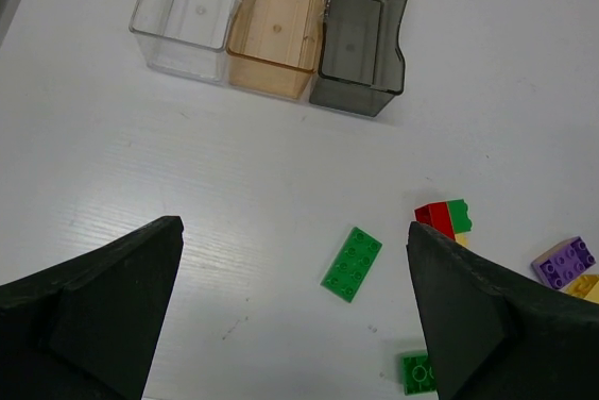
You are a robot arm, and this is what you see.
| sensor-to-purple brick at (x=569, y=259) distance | 16.6 inches |
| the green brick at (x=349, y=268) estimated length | 2.5 inches |
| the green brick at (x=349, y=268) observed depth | 15.3 inches |
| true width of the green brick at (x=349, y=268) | 1.3 inches |
